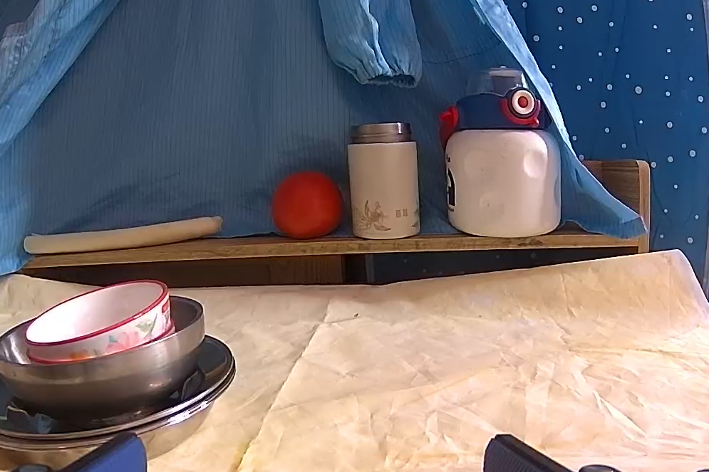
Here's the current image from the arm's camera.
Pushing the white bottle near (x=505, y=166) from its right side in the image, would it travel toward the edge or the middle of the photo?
The middle
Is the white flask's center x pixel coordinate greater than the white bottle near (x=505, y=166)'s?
No
